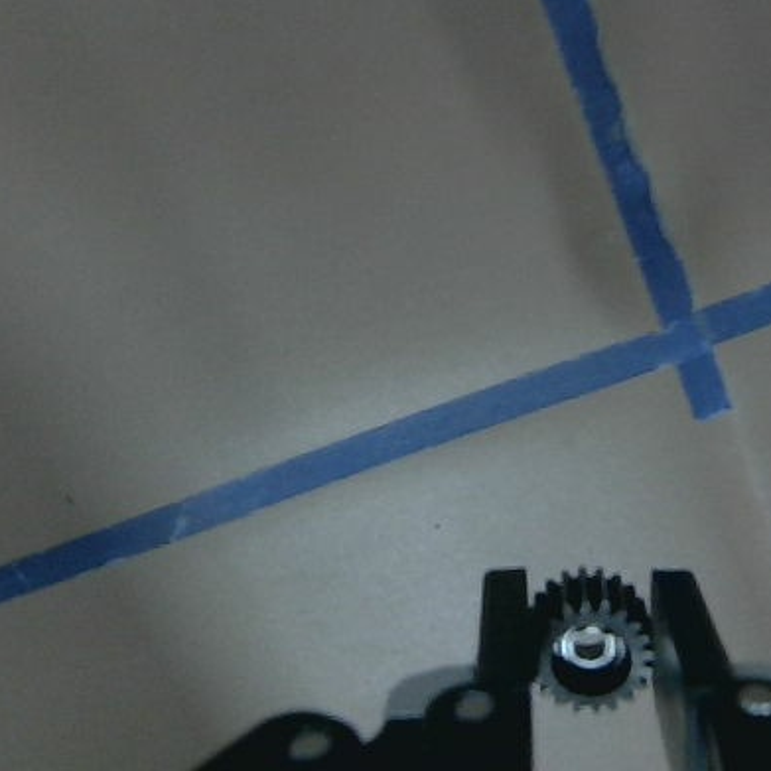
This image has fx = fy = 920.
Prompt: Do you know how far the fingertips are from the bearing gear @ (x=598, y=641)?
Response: 0.3 cm, roughly.

